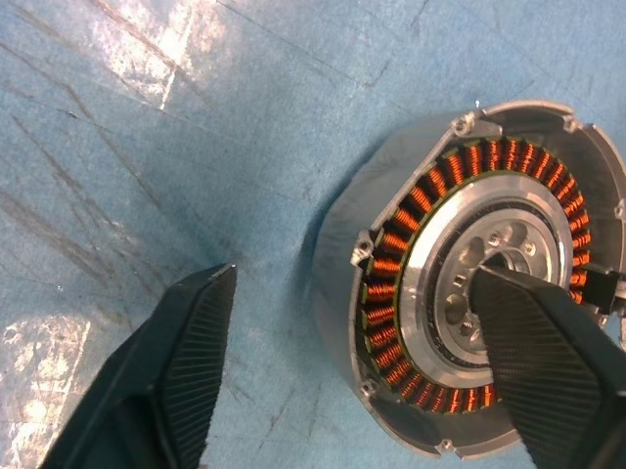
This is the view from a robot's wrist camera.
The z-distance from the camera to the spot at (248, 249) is 10.9 centimeters.
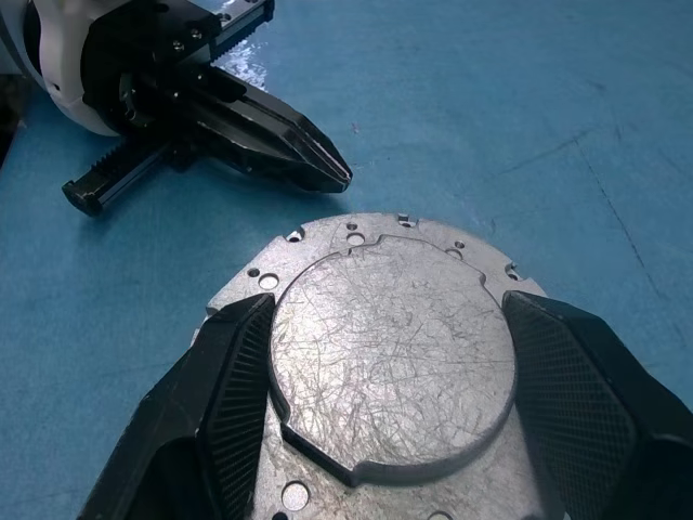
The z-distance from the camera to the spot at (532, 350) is 9.0 centimeters.
